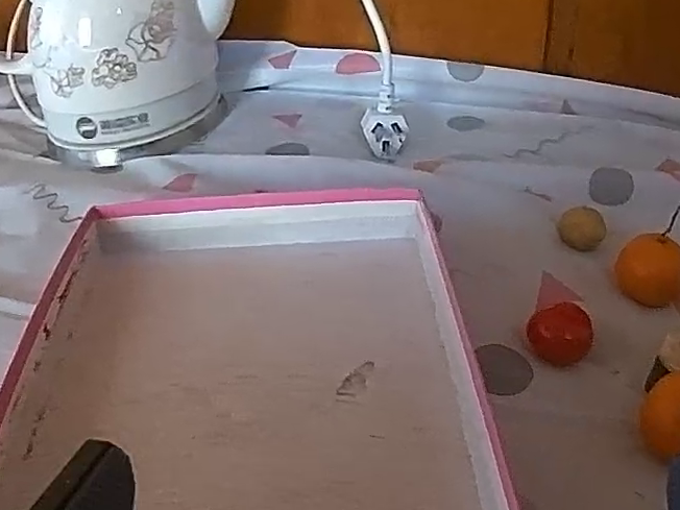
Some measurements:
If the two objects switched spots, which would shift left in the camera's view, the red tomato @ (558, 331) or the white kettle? The red tomato
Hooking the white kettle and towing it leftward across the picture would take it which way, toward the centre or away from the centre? Away from the centre
